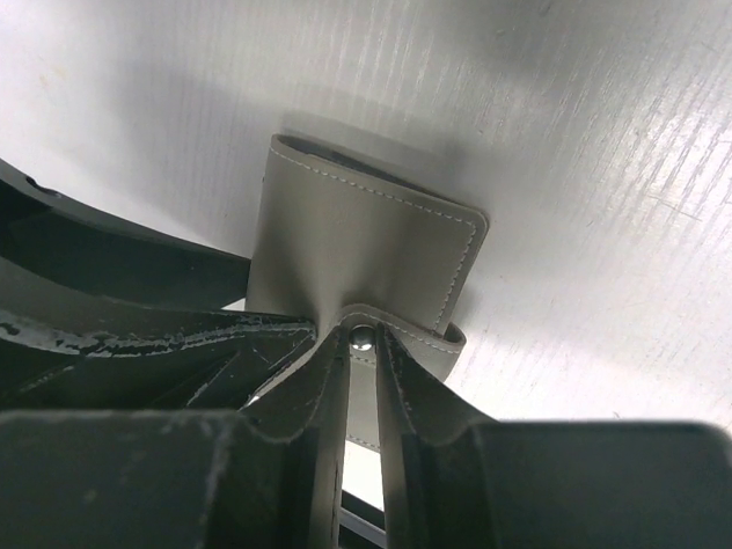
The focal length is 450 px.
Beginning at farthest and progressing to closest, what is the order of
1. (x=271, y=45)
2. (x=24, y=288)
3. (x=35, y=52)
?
(x=35, y=52)
(x=271, y=45)
(x=24, y=288)

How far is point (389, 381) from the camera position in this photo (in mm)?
96

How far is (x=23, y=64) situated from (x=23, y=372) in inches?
6.70

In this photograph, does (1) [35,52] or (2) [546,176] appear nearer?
(2) [546,176]

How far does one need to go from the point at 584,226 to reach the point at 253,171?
11.6cm

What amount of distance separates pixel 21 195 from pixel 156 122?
0.240 ft

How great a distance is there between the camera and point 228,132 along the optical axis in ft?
0.548

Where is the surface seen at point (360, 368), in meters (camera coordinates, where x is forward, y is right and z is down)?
(0.167, -0.002, 0.035)

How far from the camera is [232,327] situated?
0.123 m

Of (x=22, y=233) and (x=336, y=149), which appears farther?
(x=336, y=149)

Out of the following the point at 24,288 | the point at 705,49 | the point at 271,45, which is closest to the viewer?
the point at 24,288

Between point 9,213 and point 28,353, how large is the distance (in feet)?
0.183

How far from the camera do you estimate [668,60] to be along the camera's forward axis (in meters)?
0.114

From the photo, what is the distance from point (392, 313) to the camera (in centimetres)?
15.3

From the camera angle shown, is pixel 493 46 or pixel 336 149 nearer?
pixel 493 46

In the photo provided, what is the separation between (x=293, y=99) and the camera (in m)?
0.154

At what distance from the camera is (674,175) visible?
4.84 inches

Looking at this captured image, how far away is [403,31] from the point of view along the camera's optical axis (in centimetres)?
13.4

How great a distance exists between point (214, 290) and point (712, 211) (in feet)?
0.535

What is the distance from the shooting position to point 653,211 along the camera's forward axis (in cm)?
12.8

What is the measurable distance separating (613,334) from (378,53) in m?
0.116

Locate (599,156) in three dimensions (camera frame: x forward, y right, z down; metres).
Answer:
(0.128, 0.067, -0.034)

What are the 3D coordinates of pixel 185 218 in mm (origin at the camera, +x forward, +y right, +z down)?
(189, -75, -24)
